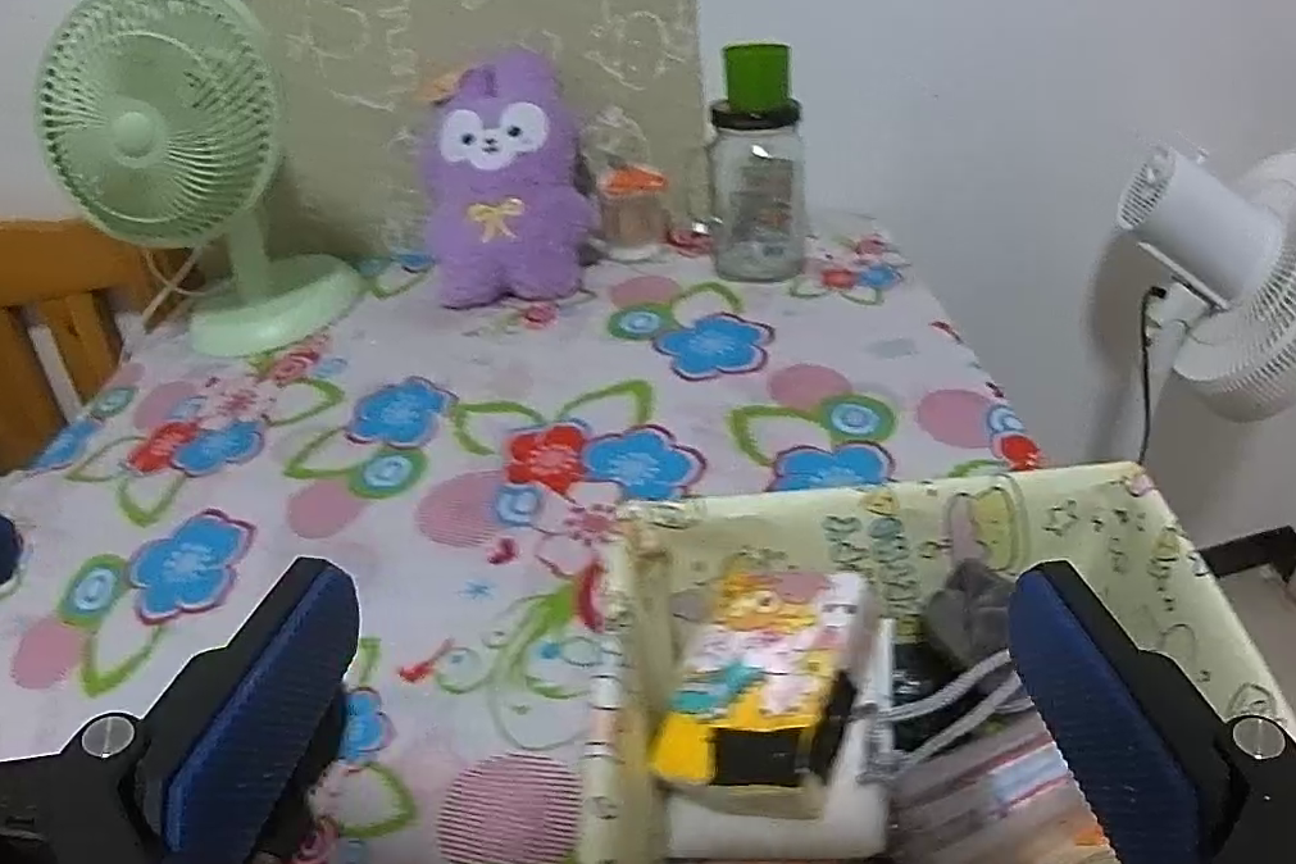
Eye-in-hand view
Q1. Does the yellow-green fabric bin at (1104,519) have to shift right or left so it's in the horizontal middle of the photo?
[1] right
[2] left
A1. 2

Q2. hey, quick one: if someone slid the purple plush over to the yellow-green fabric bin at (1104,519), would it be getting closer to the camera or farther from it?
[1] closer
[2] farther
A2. 1

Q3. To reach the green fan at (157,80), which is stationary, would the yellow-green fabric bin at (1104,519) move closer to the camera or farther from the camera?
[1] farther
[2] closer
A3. 1

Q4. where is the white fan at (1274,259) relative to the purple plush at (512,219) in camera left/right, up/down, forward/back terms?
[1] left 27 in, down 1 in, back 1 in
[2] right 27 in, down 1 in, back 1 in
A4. 2

